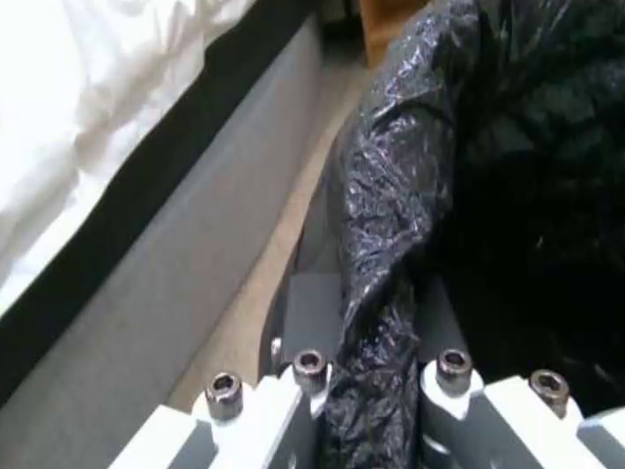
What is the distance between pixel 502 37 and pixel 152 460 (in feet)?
0.456

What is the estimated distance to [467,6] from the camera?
13.8 centimetres

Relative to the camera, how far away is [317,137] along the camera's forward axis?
1.108 meters

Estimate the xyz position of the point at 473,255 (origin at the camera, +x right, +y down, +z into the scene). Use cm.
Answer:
(7.4, 0.7, 19.8)

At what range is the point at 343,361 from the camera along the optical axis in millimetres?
101

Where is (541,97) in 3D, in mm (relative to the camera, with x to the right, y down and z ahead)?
(85, -38, 160)

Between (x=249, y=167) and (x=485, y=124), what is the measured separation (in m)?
0.670

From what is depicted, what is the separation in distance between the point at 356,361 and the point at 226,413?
1.22 inches

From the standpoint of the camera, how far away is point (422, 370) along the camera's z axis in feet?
0.342

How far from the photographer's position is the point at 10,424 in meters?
0.440

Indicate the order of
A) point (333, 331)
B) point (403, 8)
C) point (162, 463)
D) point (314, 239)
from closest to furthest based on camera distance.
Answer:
point (162, 463) < point (333, 331) < point (314, 239) < point (403, 8)

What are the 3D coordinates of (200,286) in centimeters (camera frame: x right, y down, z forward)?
(-17.7, 6.2, 68.5)

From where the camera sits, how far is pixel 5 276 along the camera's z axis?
374 mm

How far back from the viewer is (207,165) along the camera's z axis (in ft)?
2.312

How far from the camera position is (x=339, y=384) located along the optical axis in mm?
99

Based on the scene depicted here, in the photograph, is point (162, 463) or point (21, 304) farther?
point (21, 304)

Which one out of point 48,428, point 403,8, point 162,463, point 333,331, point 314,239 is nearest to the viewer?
point 162,463

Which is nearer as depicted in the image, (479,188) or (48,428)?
(479,188)

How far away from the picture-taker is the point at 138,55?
528 millimetres

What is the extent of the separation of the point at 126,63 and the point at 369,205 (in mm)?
477

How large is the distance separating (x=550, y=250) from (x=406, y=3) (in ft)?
4.504

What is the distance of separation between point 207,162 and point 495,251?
1.895ft

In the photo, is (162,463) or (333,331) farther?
(333,331)
